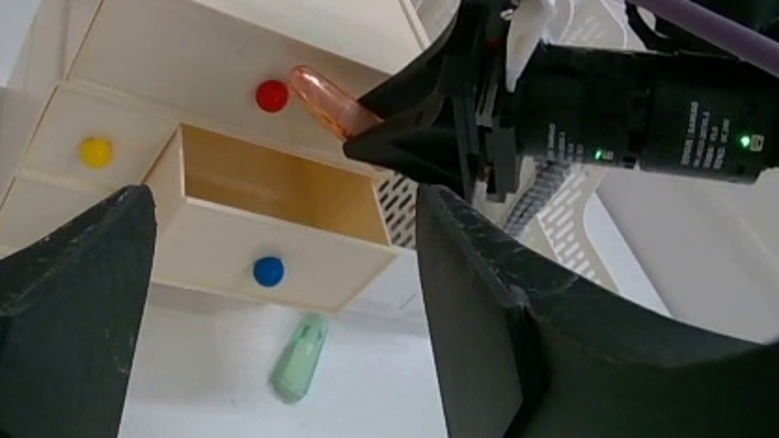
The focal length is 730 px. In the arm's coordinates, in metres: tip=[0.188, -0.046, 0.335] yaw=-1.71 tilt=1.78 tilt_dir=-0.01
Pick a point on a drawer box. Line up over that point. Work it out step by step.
Drawer box: pixel (211, 211)
Going straight down, the gripper lands: below the picture
Offset right in the picture ≈ 0.051 m
Offset up in the picture ≈ 0.186 m
Picture right, in the arm's axes = (cos(yaw), sin(yaw)) = (cos(-1.71), sin(-1.71)) = (-0.139, -0.990)
Picture up, in the arm's axes = (-sin(yaw), cos(yaw)) = (0.990, -0.139)
Move = offset right × picture right + offset up × picture up = 0.051 × (-0.139, -0.990) + 0.186 × (0.990, -0.139) = (0.177, -0.076) m
Goal = tip + move = (0.188, -0.046) + (0.177, -0.076) = (0.365, -0.122) m
Length of the move = √(0.177² + (-0.076)²) = 0.193 m
Lined up before moving (within 0.02 m)? 0.193 ≥ 0.02, so no
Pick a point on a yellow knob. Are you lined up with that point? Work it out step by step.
Yellow knob: pixel (94, 148)
Going straight down, the gripper lands: below the picture
Offset right in the picture ≈ -0.019 m
Offset up in the picture ≈ 0.228 m
Picture right, in the arm's axes = (cos(yaw), sin(yaw)) = (cos(-1.71), sin(-1.71)) = (-0.139, -0.990)
Picture up, in the arm's axes = (-sin(yaw), cos(yaw)) = (0.990, -0.139)
Move = offset right × picture right + offset up × picture up = -0.019 × (-0.139, -0.990) + 0.228 × (0.990, -0.139) = (0.228, -0.013) m
Goal = tip + move = (0.188, -0.046) + (0.228, -0.013) = (0.416, -0.059) m
Length of the move = √(0.228² + (-0.013)²) = 0.228 m
Lined up (within 0.02 m)? 0.228 ≥ 0.02, so no
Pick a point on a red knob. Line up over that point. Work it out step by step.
Red knob: pixel (273, 95)
Going straight down, the gripper lands: below the picture
Offset right in the picture ≈ 0.059 m
Offset up in the picture ≈ 0.242 m
Picture right, in the arm's axes = (cos(yaw), sin(yaw)) = (cos(-1.71), sin(-1.71)) = (-0.139, -0.990)
Picture up, in the arm's axes = (-sin(yaw), cos(yaw)) = (0.990, -0.139)
Move = offset right × picture right + offset up × picture up = 0.059 × (-0.139, -0.990) + 0.242 × (0.990, -0.139) = (0.231, -0.092) m
Goal = tip + move = (0.188, -0.046) + (0.231, -0.092) = (0.419, -0.138) m
Length of the move = √(0.231² + (-0.092)²) = 0.249 m
Lined up before moving (within 0.02 m)? 0.249 ≥ 0.02, so no
